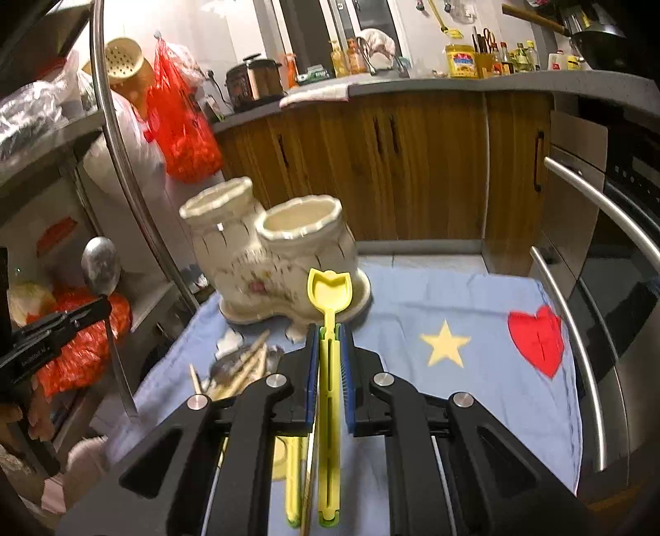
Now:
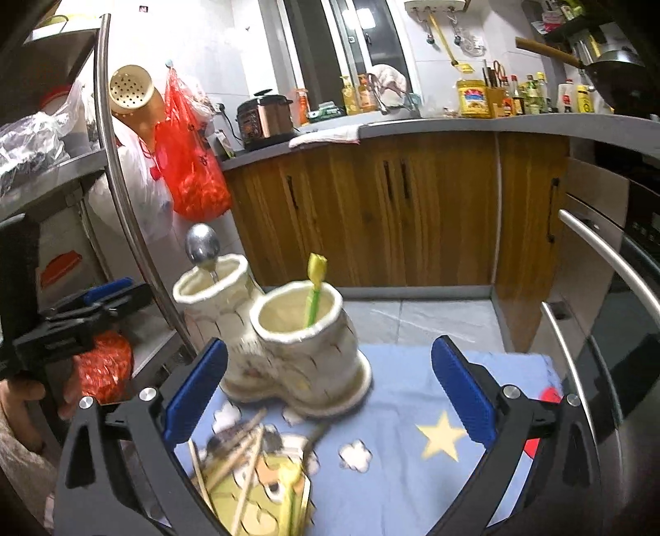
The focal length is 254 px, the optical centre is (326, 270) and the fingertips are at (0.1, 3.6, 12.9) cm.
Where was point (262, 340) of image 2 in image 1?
[267, 243]
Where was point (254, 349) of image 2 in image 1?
[259, 256]
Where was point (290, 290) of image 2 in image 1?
[292, 205]
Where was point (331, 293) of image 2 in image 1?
[331, 202]
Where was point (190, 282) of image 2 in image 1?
[196, 199]
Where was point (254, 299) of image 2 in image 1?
[259, 212]
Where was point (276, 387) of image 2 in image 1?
[280, 305]
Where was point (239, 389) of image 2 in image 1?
[242, 313]
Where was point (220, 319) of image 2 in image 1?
[227, 230]
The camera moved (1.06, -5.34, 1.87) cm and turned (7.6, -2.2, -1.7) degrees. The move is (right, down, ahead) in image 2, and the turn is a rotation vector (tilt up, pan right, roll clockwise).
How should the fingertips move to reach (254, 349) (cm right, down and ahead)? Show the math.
Same point in image 1: (259, 256)
Lens distortion: too large to triangulate
Estimated depth: about 21.1 cm
Right of the camera: about -6.4 cm
Down from the camera: about 6.9 cm
From the fingertips = (right, down, depth) - fingertips = (-6.4, 6.9, 21.1) - (0.1, 3.6, 12.9) = (-6.5, 3.3, 8.2) cm
Would closing now pinch that exact spot? no
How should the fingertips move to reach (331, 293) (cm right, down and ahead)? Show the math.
Same point in image 1: (331, 202)
Lens distortion: small
Corrected for the turn = (331, 202) rotated by (-7.6, 2.2, 1.7) degrees = (342, 237)
Shift in y = 237 - 293 = -56 px
Pixels from centre = 237 - 270 = -33 px
Depth = (focal length * move down - pixels from centre * move ahead) / shift = (254 * (-5.34) - (-33) * 1.87) / (-56) = (-1356.36 - (-61.71)) / (-56) = -1294.65 / (-56) = 23.1 cm
Right of the camera = (x - centre x) * depth / focal length = (331 - 326) * 23.1 / 254 = 0.5 cm
Down from the camera = (y - centre y) * depth / focal length = (293 - 270) * 23.1 / 254 = 2.1 cm
From the fingertips = (right, down, depth) - fingertips = (0.5, 2.1, 23.1) - (0.1, 3.6, 12.9) = (0.4, -1.5, 10.2) cm
Would closing now pinch that exact spot? no
